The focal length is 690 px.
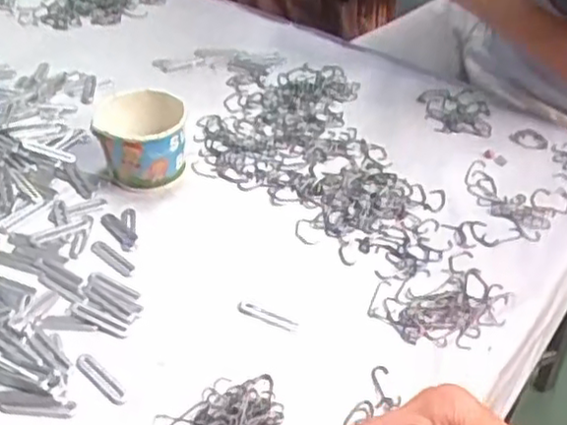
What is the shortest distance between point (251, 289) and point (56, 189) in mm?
254

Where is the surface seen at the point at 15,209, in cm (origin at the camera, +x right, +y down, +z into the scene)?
(-27.0, -0.3, 68.5)

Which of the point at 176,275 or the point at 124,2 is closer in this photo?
the point at 176,275

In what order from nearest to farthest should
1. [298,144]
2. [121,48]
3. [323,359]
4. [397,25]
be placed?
[323,359], [298,144], [121,48], [397,25]

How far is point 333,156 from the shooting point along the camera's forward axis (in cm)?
76.3

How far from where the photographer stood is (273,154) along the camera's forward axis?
0.763m

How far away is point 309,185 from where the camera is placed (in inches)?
28.60

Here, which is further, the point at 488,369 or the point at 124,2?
the point at 124,2

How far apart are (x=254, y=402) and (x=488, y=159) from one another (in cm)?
41.7

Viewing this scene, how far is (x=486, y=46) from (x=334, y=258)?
49.1 centimetres

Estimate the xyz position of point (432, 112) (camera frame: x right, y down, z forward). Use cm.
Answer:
(18.3, -12.3, 85.7)

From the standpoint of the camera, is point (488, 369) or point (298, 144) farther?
point (298, 144)

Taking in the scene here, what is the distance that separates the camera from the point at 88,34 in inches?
38.66

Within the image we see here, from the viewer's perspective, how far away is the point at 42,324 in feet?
1.887

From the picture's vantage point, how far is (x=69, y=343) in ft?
1.835

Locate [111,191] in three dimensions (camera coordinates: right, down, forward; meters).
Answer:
(-0.177, -0.022, 0.707)

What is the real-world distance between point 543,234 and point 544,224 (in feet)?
0.054

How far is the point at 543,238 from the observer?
2.264 feet

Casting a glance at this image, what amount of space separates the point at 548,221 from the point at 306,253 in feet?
0.826

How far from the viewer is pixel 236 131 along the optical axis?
0.795 meters

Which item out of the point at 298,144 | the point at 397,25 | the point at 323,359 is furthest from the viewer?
the point at 397,25

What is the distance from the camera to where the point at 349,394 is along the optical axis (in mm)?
530

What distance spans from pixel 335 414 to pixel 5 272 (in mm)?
325
